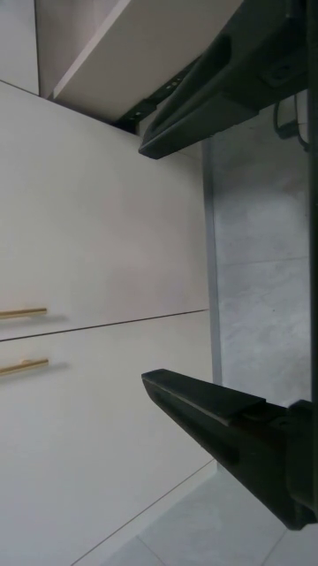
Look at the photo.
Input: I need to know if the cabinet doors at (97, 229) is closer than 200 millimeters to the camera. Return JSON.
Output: {"answer": false}
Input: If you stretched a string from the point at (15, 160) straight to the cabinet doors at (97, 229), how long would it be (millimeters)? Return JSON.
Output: {"answer_mm": 174}
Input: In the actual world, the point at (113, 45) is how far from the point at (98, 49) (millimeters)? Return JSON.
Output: {"answer_mm": 24}
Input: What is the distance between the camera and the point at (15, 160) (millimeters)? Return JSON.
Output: {"answer_mm": 462}
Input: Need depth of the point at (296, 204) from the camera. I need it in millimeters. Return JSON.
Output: {"answer_mm": 708}
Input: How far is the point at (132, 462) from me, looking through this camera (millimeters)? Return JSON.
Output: {"answer_mm": 566}
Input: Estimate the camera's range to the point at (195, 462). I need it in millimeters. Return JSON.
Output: {"answer_mm": 685}
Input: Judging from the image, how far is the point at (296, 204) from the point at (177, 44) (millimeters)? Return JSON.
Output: {"answer_mm": 443}
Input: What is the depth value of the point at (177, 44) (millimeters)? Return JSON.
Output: {"answer_mm": 435}
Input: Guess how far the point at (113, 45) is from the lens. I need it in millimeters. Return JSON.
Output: {"answer_mm": 426}
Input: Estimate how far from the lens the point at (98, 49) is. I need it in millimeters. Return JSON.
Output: {"answer_mm": 430}
